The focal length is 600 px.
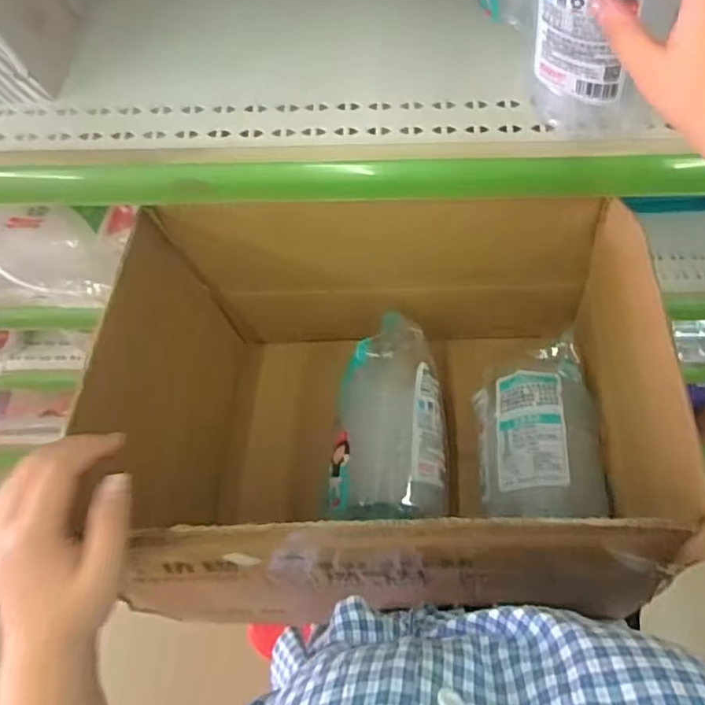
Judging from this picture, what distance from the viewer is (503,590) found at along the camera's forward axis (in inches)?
18.81

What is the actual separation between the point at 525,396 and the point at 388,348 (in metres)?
0.150

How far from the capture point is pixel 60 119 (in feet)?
1.576

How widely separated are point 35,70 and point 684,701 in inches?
22.07

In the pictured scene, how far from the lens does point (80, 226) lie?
29.59 inches

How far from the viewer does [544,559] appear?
42.6 centimetres

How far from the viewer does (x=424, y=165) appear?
0.450 metres

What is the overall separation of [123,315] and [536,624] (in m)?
0.372

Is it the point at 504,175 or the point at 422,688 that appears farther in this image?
the point at 504,175

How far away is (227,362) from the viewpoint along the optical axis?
715 mm

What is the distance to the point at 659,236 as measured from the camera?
0.477 metres

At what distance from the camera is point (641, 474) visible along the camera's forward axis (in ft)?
1.530

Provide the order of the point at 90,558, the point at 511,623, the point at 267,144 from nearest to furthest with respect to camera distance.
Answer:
the point at 511,623
the point at 90,558
the point at 267,144

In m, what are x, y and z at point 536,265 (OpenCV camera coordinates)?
(0.181, -0.086, 0.566)

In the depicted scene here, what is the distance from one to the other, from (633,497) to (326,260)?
34.7cm

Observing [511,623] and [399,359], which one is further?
[399,359]

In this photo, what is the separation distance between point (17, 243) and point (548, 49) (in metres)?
0.627

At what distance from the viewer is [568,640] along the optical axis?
28.3 centimetres

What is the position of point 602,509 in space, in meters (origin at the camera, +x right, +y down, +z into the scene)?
(0.228, 0.140, 0.543)

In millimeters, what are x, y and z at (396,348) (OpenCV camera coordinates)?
(49, -7, 631)

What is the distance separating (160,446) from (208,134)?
27.8 centimetres

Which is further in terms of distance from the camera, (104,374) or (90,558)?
(104,374)

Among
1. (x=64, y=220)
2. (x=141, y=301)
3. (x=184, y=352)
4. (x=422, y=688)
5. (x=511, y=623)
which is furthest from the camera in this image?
(x=64, y=220)
